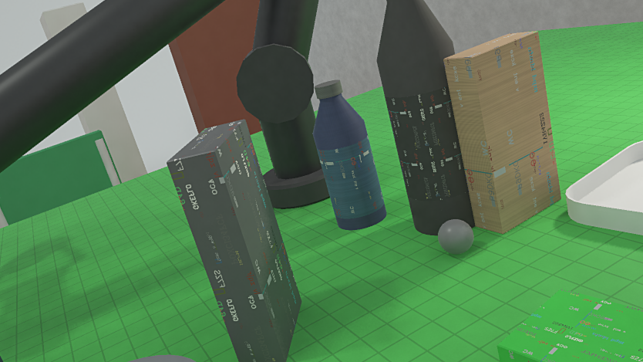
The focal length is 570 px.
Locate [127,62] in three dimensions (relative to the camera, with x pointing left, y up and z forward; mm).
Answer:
(212, 130, 625)

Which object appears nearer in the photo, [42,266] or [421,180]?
[421,180]

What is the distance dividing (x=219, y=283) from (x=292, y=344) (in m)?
0.09

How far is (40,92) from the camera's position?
58.0 cm

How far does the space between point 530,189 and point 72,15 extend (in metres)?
2.00

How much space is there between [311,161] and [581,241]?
382mm

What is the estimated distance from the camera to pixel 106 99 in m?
2.21

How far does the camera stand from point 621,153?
2.035ft

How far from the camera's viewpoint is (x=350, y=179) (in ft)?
2.11

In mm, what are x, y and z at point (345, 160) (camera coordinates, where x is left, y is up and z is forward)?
(-26, 23, 637)

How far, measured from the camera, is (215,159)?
15.79 inches

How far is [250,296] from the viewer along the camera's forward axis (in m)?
0.44

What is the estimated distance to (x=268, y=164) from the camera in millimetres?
1037

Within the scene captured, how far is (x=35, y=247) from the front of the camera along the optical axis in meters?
0.93

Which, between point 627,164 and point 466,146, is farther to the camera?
point 627,164

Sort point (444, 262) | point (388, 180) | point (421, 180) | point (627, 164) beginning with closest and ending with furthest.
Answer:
point (444, 262) < point (421, 180) < point (627, 164) < point (388, 180)

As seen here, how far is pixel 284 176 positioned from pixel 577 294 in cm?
47.3
